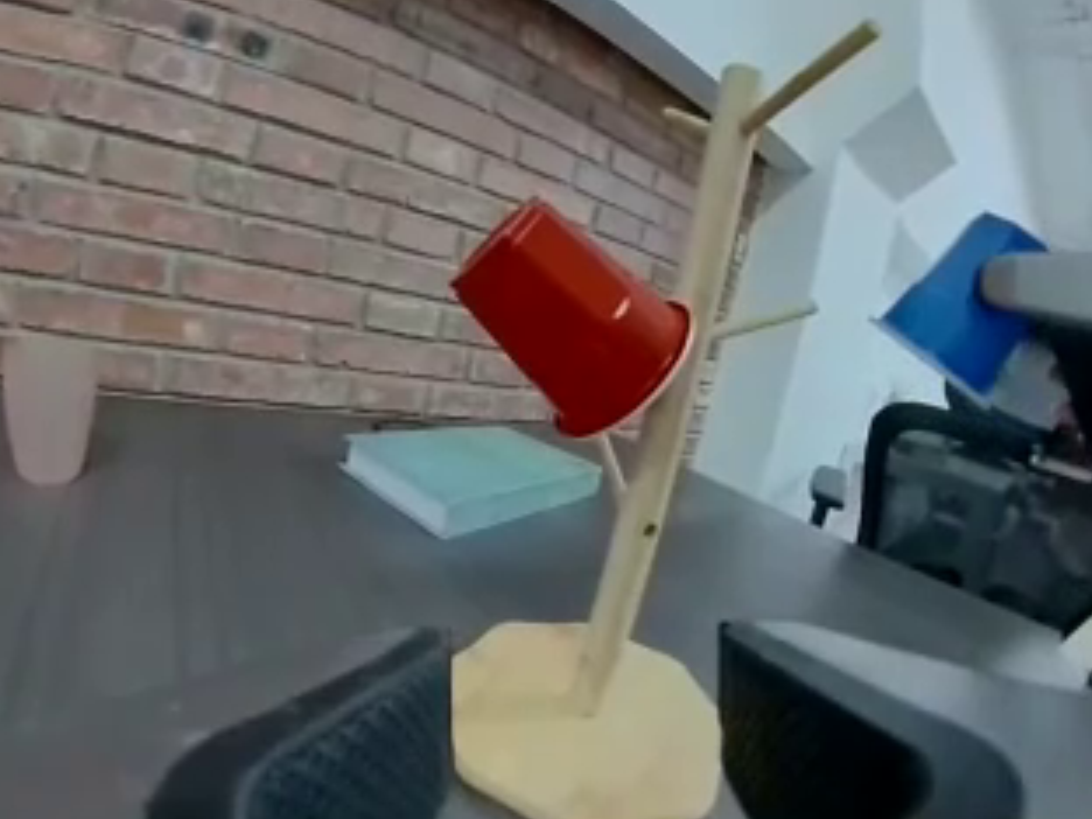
The true length of the red cup at (600, 344), not its pixel size, is 8.2 centimetres.
The real-world width of the red cup at (600, 344) is close to 5.3 centimetres.
The distance from the camera to the red cup at (600, 344) is 18.8 centimetres.
